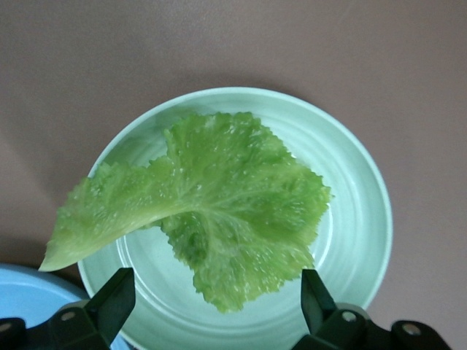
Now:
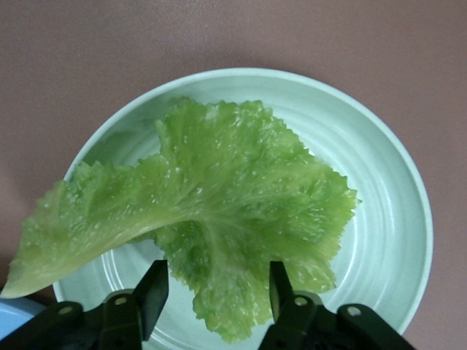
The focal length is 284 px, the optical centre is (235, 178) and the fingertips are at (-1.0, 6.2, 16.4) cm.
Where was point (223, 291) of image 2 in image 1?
[217, 270]
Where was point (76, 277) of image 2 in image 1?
[96, 257]
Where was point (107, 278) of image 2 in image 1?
[120, 259]
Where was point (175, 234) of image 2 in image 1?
[178, 222]
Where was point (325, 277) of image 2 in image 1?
[305, 259]
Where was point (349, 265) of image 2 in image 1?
[326, 249]
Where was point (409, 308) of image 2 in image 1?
[373, 286]
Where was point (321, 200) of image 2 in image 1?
[301, 196]
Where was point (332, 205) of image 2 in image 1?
[310, 199]
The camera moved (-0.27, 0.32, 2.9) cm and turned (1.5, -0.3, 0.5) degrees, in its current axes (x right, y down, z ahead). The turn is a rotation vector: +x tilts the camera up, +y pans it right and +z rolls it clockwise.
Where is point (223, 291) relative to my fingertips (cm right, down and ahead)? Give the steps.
Same point in image 1: (217, 270)
Lens distortion: small
With the camera's turn undone = (217, 270) rotated by (-1.5, 0.3, -0.5) degrees = (219, 278)
Disparity in y = 278 - 291 = -13 px
Pixels from centre = 278 - 178 = 100 px
Depth = (focal length * move down - pixels from centre * move ahead) / disparity = (284 * 0.32 - 100 * 2.9) / (-13) = (90.88 - 290) / (-13) = -199.12 / (-13) = 15.3 cm
Right of the camera = (x - centre x) * depth / focal length = (223 - 235) * 15.3 / 284 = -0.6 cm
Down from the camera = (y - centre y) * depth / focal length = (291 - 178) * 15.3 / 284 = 6.1 cm
From the fingertips = (right, down, depth) - fingertips = (-0.6, 6.1, 15.3) - (-1.0, 6.2, 16.4) = (0.4, -0.1, -1.1) cm
Is that point where the fingertips would close? yes
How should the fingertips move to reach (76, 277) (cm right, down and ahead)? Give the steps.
Same point in image 1: (96, 257)
Lens distortion: small
With the camera's turn undone = (96, 257) rotated by (-1.5, 0.3, -0.5) degrees = (98, 266)
Disparity in x = 98 - 76 = 22 px
Pixels from centre = 98 - 235 = -137 px
Depth = (focal length * move right - pixels from centre * move ahead) / disparity = (284 * (-0.27) - (-137) * 2.9) / 22 = (-76.68 - (-397.3)) / 22 = 320.62 / 22 = 14.6 cm
Right of the camera = (x - centre x) * depth / focal length = (76 - 235) * 14.6 / 284 = -8.2 cm
Down from the camera = (y - centre y) * depth / focal length = (277 - 178) * 14.6 / 284 = 5.1 cm
From the fingertips = (right, down, depth) - fingertips = (-8.2, 5.1, 14.6) - (-1.0, 6.2, 16.4) = (-7.2, -1.1, -1.8) cm
Is that point where the fingertips would close? no
